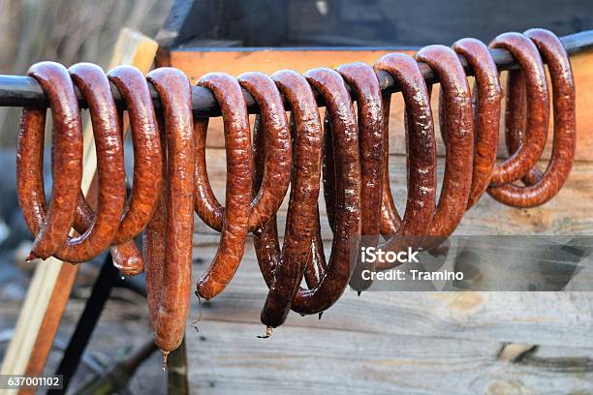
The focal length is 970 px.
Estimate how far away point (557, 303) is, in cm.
170.2
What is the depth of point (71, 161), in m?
1.098
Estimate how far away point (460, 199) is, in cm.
129.9
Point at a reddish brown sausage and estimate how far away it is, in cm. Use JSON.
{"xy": [175, 205], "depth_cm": 113.6}
